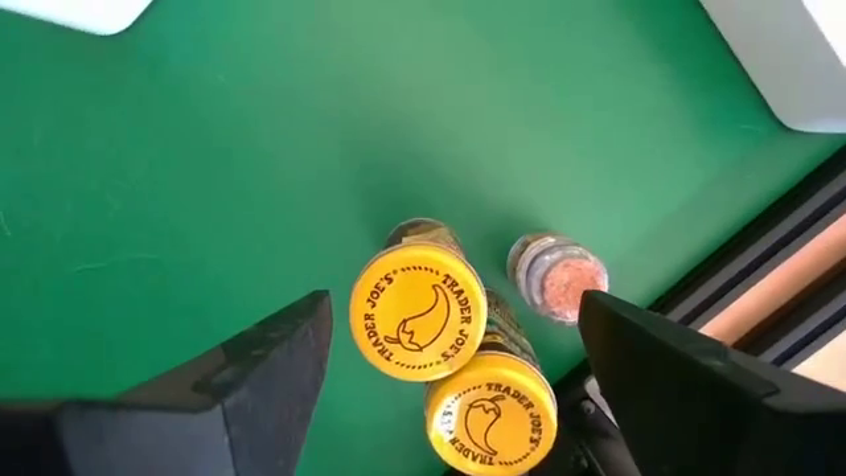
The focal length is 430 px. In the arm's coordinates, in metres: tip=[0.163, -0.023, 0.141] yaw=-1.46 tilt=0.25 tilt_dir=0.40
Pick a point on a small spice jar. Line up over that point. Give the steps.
Small spice jar: pixel (557, 270)
Where the gripper would land: (461, 283)
Error right in the picture: about 0.046 m
Error up in the picture: about -0.008 m (measured parallel to the ground, though from here the point appears above the landing spot)
Picture right, in the arm's axes = (cos(yaw), sin(yaw)) = (cos(-1.46), sin(-1.46)) = (0.111, -0.994)
Picture up, in the arm's axes = (-sin(yaw), cos(yaw)) = (0.994, 0.111)
Move = error right * picture right + error up * picture up = 0.046 * (0.111, -0.994) + (-0.008) * (0.994, 0.111) = (-0.003, -0.047) m
Target = tip + move = (0.163, -0.023) + (-0.003, -0.047) = (0.160, -0.070) m
Distance to move = sqrt((-0.003)^2 + (-0.047)^2) = 0.047 m
Lined up before moving (within 0.02 m)? 0.047 >= 0.02, so no
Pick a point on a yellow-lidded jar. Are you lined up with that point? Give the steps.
Yellow-lidded jar: pixel (418, 303)
Where the gripper would land: (461, 283)
Error right in the picture: about -0.013 m
Error up in the picture: about -0.007 m
Picture right, in the arm's axes = (cos(yaw), sin(yaw)) = (cos(-1.46), sin(-1.46)) = (0.111, -0.994)
Picture up, in the arm's axes = (-sin(yaw), cos(yaw)) = (0.994, 0.111)
Move = error right * picture right + error up * picture up = -0.013 * (0.111, -0.994) + (-0.007) * (0.994, 0.111) = (-0.008, 0.012) m
Target = tip + move = (0.163, -0.023) + (-0.008, 0.012) = (0.155, -0.011) m
Distance to move = sqrt((-0.008)^2 + 0.012^2) = 0.014 m
Lined up (within 0.02 m)? 0.014 < 0.02, so yes
